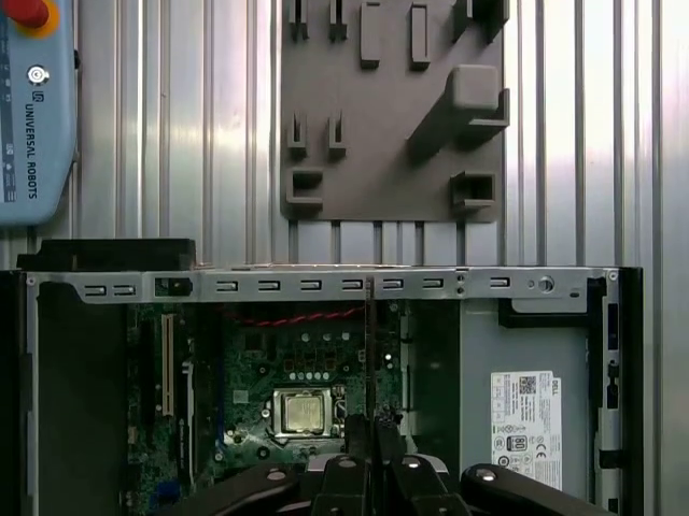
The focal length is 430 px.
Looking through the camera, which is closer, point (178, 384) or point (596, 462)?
point (596, 462)

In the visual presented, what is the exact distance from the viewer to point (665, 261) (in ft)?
1.363

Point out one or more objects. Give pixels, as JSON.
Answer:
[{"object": "ram", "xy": [370, 345]}]

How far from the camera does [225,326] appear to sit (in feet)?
1.245

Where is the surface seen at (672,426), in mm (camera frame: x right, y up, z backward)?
(325, -161, -417)

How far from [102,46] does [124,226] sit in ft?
0.546

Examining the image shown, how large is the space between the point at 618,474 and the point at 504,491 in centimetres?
19.6

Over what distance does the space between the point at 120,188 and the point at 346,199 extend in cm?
20.7

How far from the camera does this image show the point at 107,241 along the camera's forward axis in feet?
0.841

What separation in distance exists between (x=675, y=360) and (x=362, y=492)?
45.8cm

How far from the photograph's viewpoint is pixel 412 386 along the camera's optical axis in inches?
15.25

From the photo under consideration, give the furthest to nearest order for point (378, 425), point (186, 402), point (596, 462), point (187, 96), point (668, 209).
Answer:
point (668, 209) → point (187, 96) → point (186, 402) → point (596, 462) → point (378, 425)

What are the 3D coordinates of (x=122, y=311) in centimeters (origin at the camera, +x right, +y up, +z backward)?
(-19.1, -4.1, -36.7)

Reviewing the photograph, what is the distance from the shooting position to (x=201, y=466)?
0.323m

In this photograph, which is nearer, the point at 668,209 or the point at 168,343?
the point at 168,343

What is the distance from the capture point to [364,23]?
0.384 meters

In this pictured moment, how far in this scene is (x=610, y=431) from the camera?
0.242 meters

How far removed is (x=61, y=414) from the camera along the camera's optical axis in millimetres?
255
